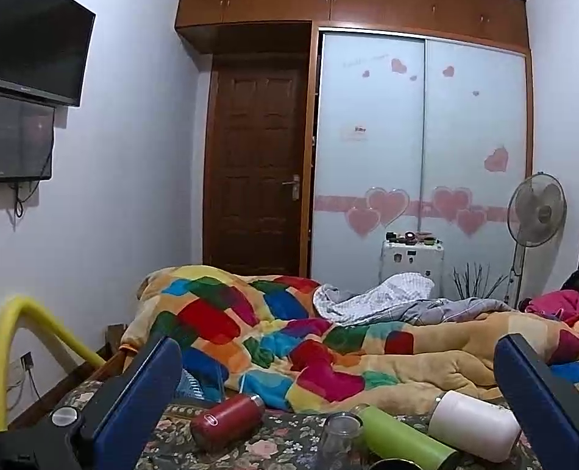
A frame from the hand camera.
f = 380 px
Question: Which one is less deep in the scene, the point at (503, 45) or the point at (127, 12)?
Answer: the point at (127, 12)

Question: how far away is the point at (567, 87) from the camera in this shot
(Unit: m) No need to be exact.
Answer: approx. 1.6 m

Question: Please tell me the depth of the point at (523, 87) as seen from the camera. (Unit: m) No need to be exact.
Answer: approx. 2.1 m

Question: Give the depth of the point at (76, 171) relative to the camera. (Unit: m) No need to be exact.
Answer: approx. 1.5 m

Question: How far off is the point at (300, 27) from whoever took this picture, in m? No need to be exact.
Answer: approx. 2.3 m

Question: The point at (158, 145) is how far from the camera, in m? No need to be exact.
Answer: approx. 2.4 m

